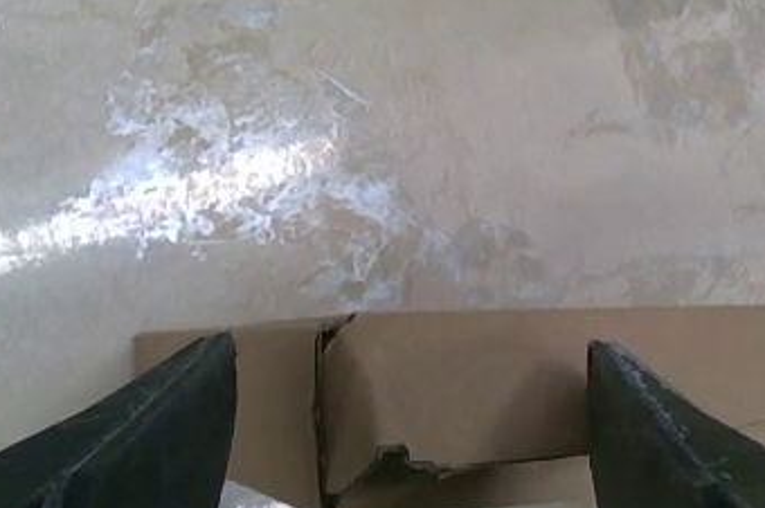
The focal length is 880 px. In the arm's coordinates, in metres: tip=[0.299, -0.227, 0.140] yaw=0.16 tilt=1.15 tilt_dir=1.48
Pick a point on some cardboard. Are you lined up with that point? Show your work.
Cardboard: at (374, 416)
Spot straight below the gripper: (406, 360)
Gap right in the image ≈ -0.010 m
Gap up in the image ≈ -0.010 m
Image right, in the arm's axes = (cos(yaw), sin(yaw)) = (cos(0.16), sin(0.16)) = (0.987, 0.159)
Image up, in the arm's axes = (-sin(yaw), cos(yaw)) = (-0.159, 0.987)
Move = gap right · image right + gap up · image up = -0.010 · (0.987, 0.159) + (-0.010) · (-0.159, 0.987) = (-0.008, -0.011) m
Target = tip + move = (0.299, -0.227) + (-0.008, -0.011) = (0.291, -0.238) m
Distance to move = √((-0.008)² + (-0.011)²) = 0.014 m
Lined up (within 0.02 m)? 0.014 < 0.02, so yes
